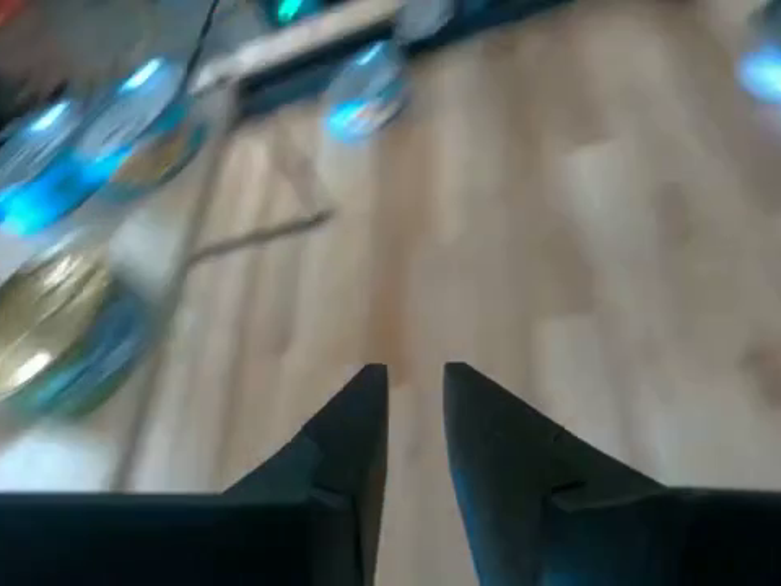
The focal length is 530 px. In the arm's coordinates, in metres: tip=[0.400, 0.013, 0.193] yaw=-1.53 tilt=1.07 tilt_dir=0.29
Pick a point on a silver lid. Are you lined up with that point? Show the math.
Silver lid: at (147, 91)
Going straight down, the gripper lands at: (565, 573)
Gap right in the image ≈ -0.165 m
Gap up in the image ≈ 0.244 m
Image right, in the arm's axes = (cos(yaw), sin(yaw)) = (cos(-1.53), sin(-1.53)) = (0.041, -0.999)
Image up, in the arm's axes = (-sin(yaw), cos(yaw)) = (0.999, 0.041)
Move = gap right × image right + gap up × image up = -0.165 × (0.041, -0.999) + 0.244 × (0.999, 0.041) = (0.237, 0.175) m
New position = tip + move = (0.400, 0.013) + (0.237, 0.175) = (0.637, 0.188) m
Length of the move = √(0.237² + 0.175²) = 0.295 m
Lined up (within 0.02 m)? 0.295 ≥ 0.02, so no
